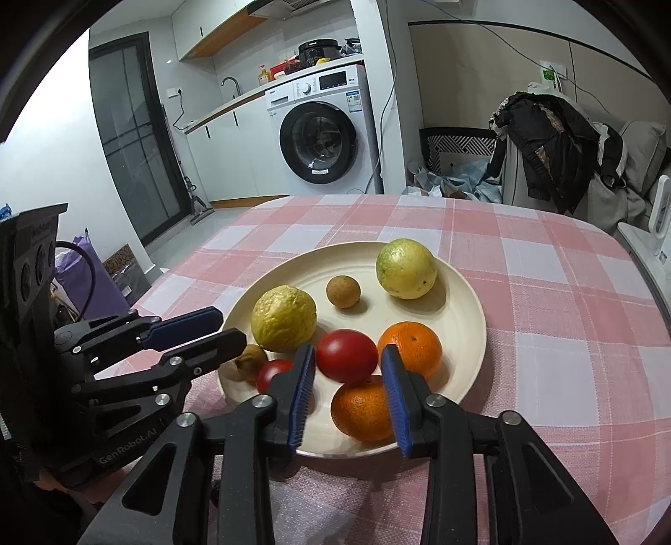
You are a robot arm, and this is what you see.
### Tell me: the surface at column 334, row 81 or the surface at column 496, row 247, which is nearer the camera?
The surface at column 496, row 247

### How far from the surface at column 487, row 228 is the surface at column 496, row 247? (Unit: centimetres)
Roughly 4.4 centimeters

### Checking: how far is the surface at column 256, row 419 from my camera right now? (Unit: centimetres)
Roughly 6.7 centimeters

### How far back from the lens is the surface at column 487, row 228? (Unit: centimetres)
Roughly 28.1 centimeters

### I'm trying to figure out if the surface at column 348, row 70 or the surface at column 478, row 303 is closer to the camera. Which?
The surface at column 478, row 303

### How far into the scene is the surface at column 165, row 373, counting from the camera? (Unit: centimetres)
Roughly 8.0 centimeters

